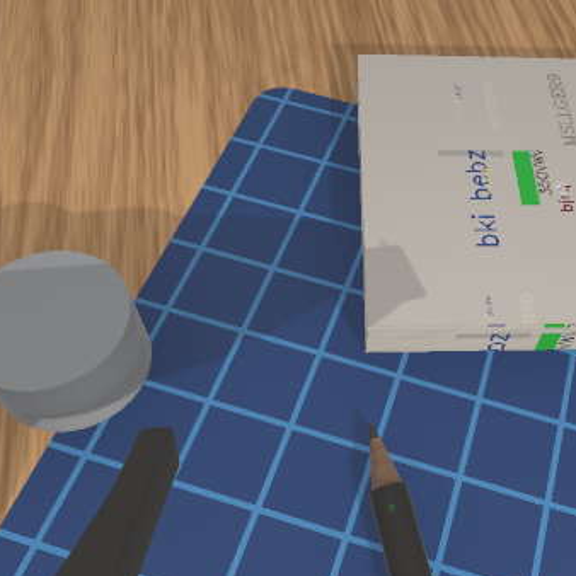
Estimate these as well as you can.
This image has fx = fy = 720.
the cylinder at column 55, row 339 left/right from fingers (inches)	left: 3.8
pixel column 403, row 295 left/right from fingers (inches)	right: 0.2
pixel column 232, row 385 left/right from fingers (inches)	left: 2.0
